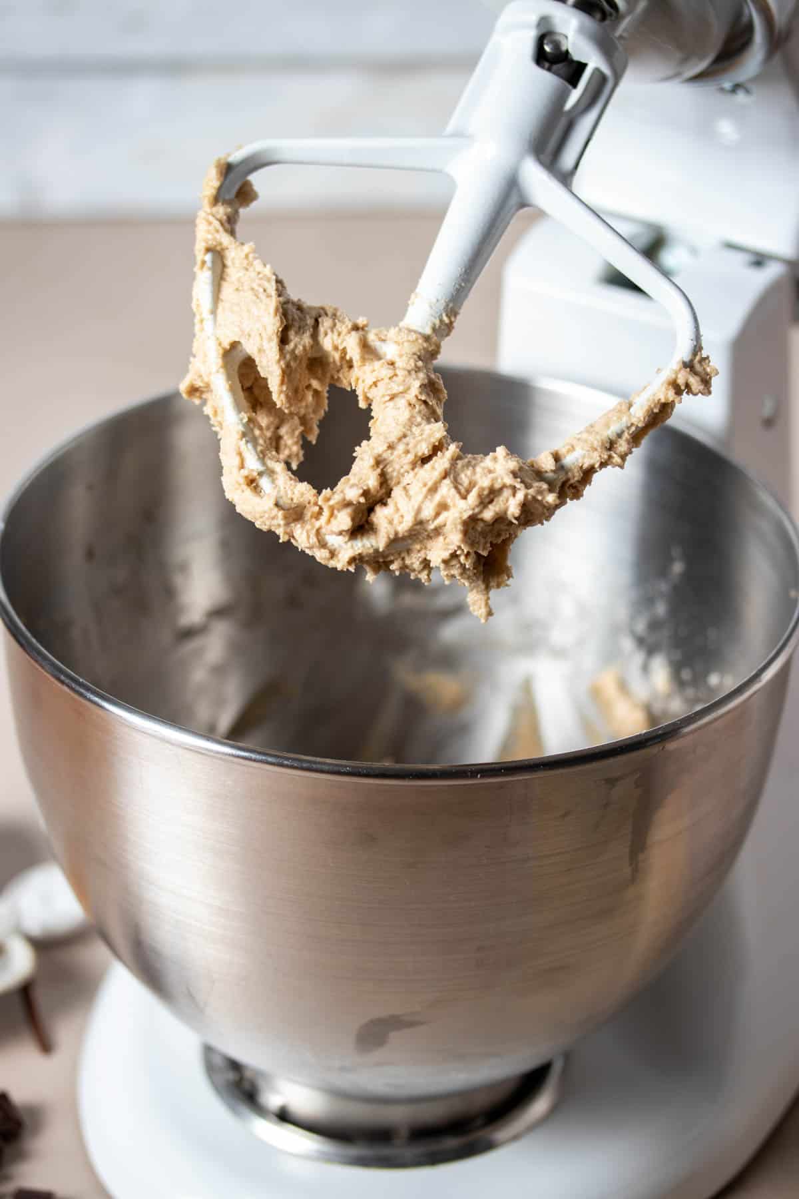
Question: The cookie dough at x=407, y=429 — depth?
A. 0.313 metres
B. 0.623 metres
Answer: B

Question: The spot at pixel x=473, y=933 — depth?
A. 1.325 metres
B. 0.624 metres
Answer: B

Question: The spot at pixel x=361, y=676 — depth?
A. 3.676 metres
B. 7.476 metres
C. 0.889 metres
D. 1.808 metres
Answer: C

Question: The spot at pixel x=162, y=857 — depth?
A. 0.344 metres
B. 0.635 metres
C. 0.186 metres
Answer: B

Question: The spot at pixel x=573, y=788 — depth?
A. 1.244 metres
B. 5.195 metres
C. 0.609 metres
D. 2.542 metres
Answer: C

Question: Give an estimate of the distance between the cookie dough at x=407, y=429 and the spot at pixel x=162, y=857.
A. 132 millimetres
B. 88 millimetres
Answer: A

